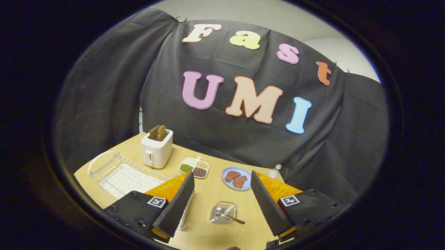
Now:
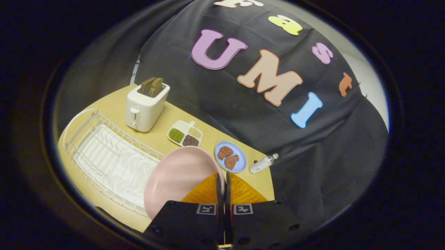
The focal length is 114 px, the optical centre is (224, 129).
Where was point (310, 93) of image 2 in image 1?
[295, 99]
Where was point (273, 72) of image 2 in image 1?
[253, 94]
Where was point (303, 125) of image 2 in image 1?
[301, 130]
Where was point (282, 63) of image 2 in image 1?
[257, 83]
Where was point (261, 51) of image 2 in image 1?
[236, 79]
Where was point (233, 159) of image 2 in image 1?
[241, 180]
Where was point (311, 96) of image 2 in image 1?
[297, 101]
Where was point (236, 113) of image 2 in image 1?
[236, 140]
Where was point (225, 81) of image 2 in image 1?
[216, 115]
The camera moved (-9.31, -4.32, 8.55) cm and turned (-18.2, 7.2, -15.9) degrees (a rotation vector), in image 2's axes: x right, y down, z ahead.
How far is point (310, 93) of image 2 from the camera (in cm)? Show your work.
Match in image 1: (295, 99)
Lens distortion: too large to triangulate
Depth ≈ 62.0 cm
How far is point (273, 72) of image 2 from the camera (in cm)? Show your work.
Match in image 1: (253, 94)
Lens distortion: too large to triangulate
Depth ≈ 59.3 cm
